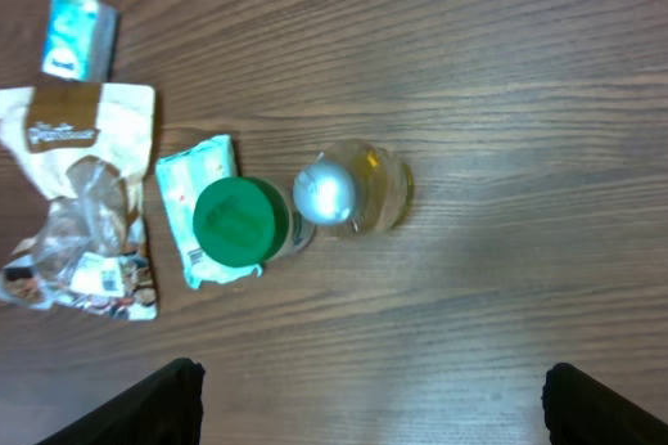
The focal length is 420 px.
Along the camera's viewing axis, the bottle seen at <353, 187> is 20 cm out.
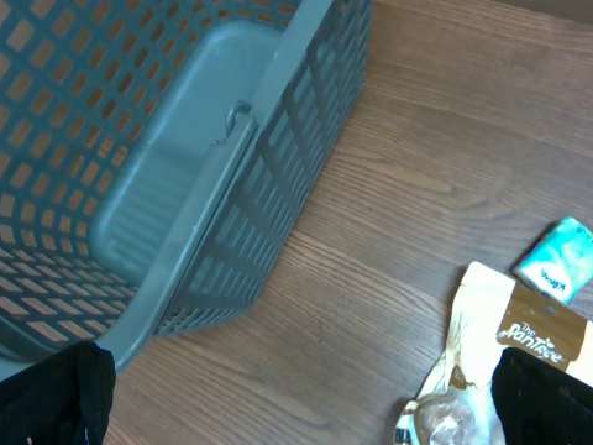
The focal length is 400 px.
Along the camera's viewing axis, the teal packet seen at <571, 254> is 38 cm out.
